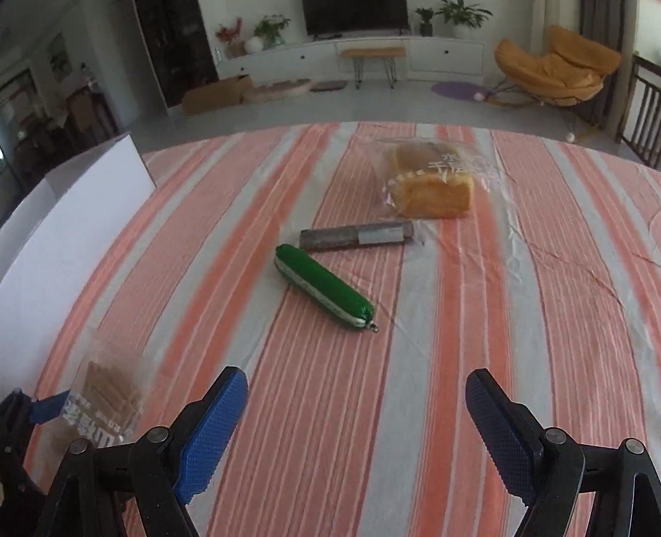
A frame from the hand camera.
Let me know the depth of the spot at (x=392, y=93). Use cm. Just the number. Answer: 196.9
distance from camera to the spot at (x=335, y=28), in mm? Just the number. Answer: 2086
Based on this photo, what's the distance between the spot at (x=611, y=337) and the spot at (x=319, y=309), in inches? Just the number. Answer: 8.7
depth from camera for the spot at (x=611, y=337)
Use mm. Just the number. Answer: 152
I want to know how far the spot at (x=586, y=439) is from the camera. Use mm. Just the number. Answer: 115
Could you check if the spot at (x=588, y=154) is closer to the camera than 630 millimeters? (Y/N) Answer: Y
